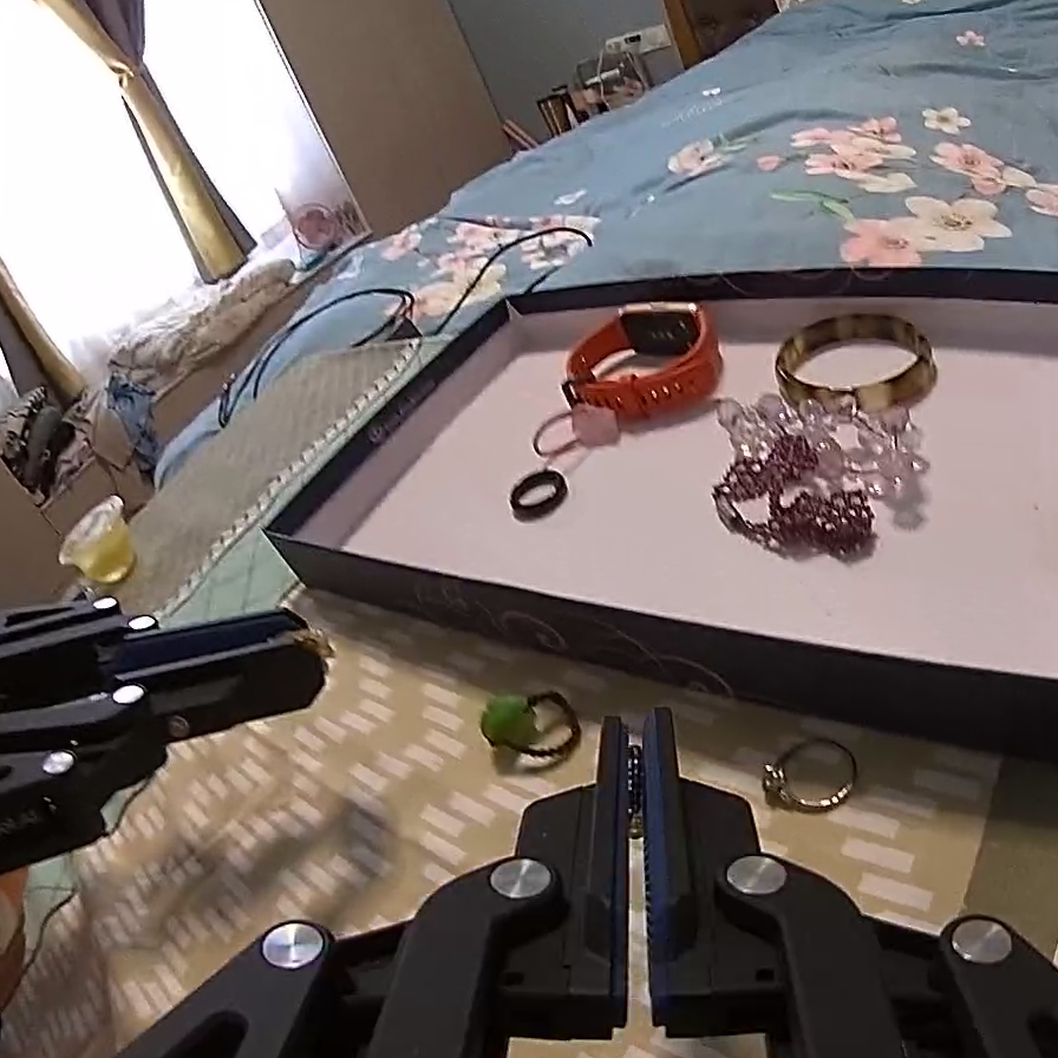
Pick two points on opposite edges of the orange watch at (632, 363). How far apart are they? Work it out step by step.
Actual span ≈ 6.6 cm
Edge pixels: (563, 384), (717, 338)
Apparent span = √((717 − 563)² + (384 − 338)²) = 161 px
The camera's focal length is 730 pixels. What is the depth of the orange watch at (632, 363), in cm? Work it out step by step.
Depth = focal length × actual span / apparent span = 730 × 6.6 / 161 = 29.9 cm
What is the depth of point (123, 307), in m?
1.930
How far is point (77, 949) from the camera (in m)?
0.178
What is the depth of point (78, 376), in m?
1.780
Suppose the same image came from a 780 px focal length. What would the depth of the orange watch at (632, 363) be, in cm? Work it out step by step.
Depth = focal length × actual span / apparent span = 780 × 6.6 / 161 = 32.0 cm
